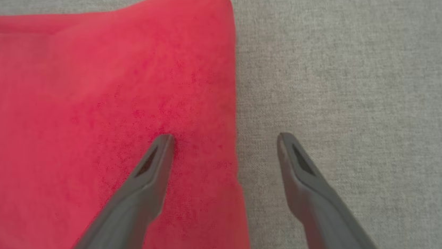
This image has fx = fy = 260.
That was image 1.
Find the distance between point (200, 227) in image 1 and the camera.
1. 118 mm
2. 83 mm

1

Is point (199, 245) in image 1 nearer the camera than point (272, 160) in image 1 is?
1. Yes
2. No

1

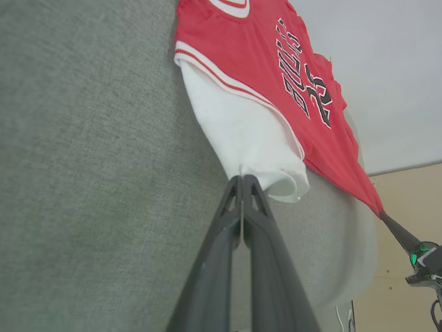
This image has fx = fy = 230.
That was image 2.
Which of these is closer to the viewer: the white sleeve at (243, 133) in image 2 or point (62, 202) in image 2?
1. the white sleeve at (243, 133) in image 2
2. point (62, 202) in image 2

2

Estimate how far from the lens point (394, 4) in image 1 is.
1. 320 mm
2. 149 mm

2

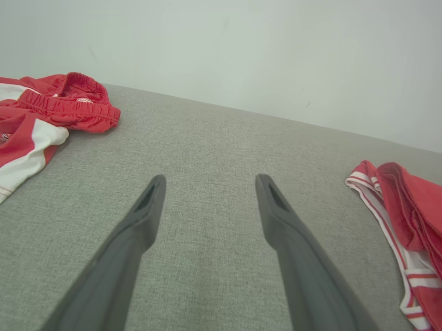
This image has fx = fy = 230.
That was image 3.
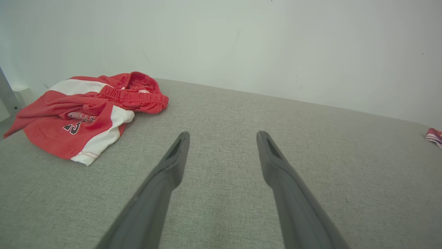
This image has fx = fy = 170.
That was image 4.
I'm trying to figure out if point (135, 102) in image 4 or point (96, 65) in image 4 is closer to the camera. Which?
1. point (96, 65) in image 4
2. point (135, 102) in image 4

2

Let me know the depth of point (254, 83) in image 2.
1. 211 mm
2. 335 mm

1

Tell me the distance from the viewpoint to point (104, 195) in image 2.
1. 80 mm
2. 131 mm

2

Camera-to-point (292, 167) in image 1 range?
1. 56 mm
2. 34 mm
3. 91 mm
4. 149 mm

3

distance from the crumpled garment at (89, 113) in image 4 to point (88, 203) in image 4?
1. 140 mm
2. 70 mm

1

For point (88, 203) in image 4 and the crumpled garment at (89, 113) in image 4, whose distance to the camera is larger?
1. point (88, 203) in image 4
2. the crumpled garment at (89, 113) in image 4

2

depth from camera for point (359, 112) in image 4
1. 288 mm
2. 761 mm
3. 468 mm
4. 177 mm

3

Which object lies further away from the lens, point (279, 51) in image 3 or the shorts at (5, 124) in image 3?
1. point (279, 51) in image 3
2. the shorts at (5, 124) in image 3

1

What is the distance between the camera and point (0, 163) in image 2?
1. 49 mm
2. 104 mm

2

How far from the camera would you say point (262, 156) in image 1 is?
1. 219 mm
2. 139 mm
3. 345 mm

2

